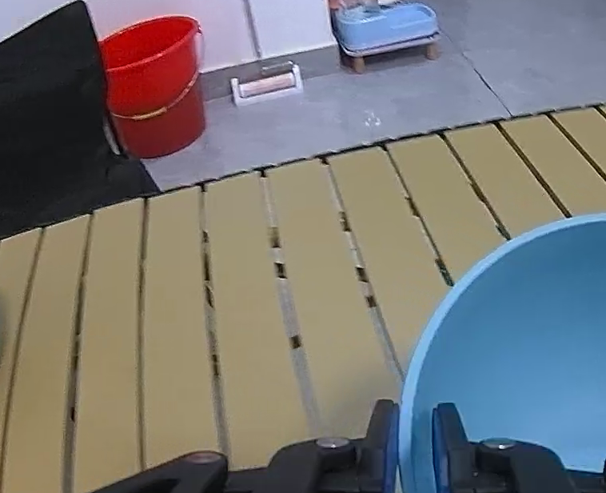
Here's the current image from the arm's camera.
Question: What distance separates the black chair at (13, 119) from the camera? Report lengths in metres. Leave out the unit.
Answer: 0.882

Question: Given 0.98 m, is the spot at pixel (472, 152) nearer the camera than that?
Answer: yes

Question: Can you tell how much farther the camera is from the spot at pixel (289, 11) than from the spot at pixel (557, 332)? Report lengths in metres. Leave out the unit.
Answer: 1.437

Question: Is the spot at pixel (172, 327) more in the foreground than the spot at pixel (333, 122)?
Answer: yes

Question: How far is the spot at pixel (243, 407) away from the black chair at (13, 119)? Report lengths in metres. Leave out the unit.
Answer: 0.735

Question: If I'm looking through this camera, how far away is the spot at pixel (8, 464)? Report lengths in metres. Leave out the unit.
Answer: 0.381

Question: From where this photo was taken, how far away is the spot at pixel (243, 407)? Report lengths in metres. Leave out the unit.
Answer: 0.382

